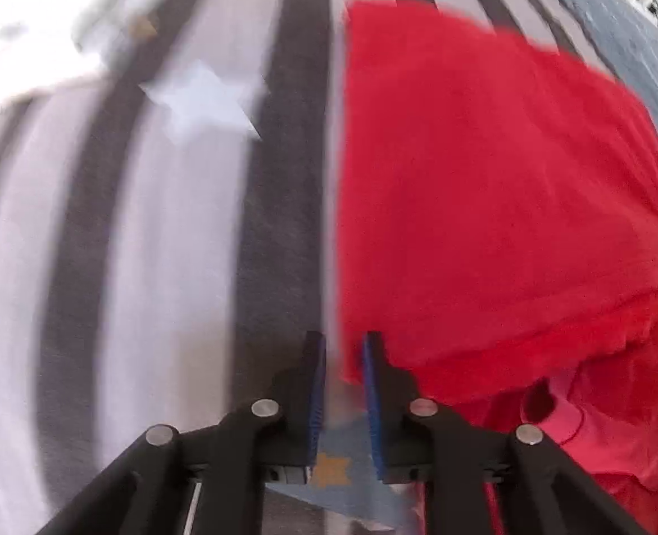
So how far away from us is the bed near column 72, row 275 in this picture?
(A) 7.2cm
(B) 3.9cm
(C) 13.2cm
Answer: C
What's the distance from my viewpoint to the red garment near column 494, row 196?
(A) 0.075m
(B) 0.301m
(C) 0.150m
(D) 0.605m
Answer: C
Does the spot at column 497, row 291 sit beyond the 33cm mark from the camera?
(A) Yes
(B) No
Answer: B
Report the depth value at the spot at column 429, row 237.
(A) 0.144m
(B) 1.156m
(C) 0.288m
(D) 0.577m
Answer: A
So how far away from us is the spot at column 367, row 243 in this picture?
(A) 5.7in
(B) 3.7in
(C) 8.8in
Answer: A
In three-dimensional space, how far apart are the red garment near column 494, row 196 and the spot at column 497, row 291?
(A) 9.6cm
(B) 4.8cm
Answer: B
